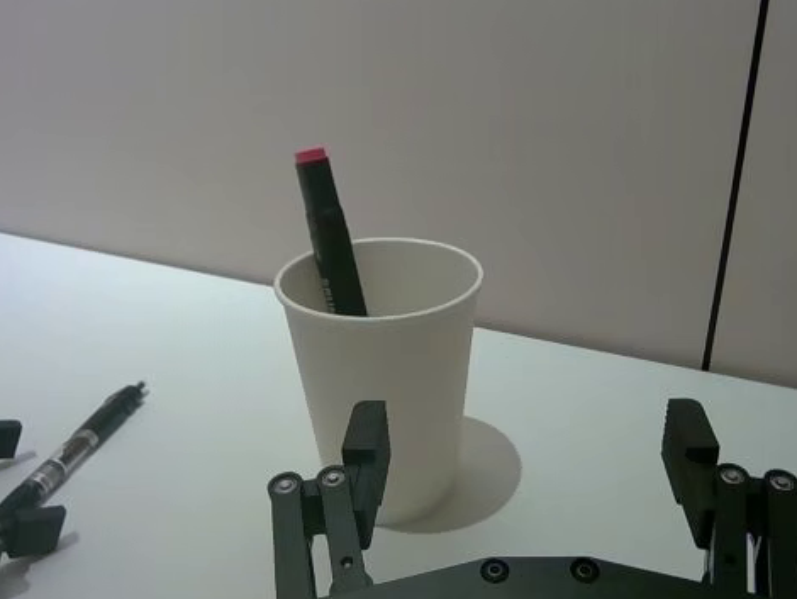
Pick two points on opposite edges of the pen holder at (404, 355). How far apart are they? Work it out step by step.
Real span ≈ 12.8 cm
Opposite edges: (368, 240), (438, 502)
Span in pixels = √((438 − 368)² + (502 − 240)²) = 271 px
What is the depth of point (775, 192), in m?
0.380
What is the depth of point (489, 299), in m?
0.479
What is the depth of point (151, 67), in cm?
50.4
